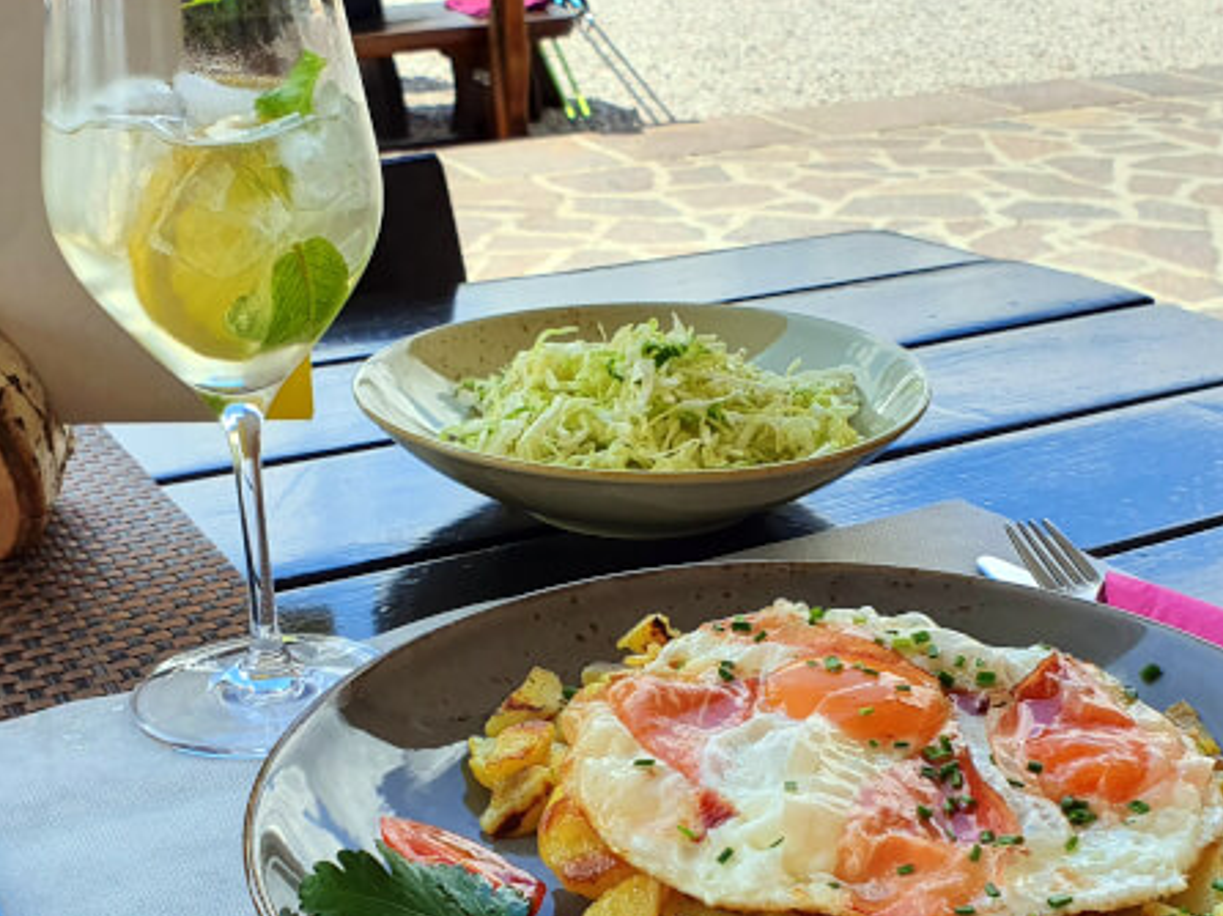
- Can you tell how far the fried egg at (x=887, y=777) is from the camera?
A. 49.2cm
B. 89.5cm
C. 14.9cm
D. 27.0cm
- A.
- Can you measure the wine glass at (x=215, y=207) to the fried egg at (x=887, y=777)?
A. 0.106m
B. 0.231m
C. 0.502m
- B.
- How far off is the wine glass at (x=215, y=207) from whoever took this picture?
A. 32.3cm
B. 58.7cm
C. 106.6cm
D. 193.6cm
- B.
